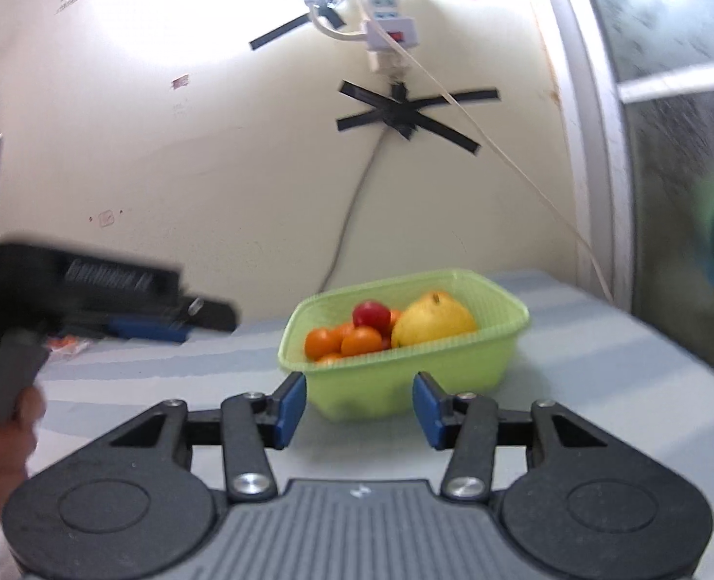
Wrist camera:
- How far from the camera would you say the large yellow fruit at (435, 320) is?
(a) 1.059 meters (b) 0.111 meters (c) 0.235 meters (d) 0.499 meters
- c
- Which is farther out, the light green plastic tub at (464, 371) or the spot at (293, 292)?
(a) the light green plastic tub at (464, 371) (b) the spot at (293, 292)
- b
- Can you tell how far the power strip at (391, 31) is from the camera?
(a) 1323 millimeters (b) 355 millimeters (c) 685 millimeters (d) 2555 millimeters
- b
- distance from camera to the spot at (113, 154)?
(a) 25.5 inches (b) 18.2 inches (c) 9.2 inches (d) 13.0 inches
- b
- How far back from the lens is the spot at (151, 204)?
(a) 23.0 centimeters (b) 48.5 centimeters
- b
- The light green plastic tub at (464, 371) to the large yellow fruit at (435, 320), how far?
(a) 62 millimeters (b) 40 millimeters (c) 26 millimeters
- b
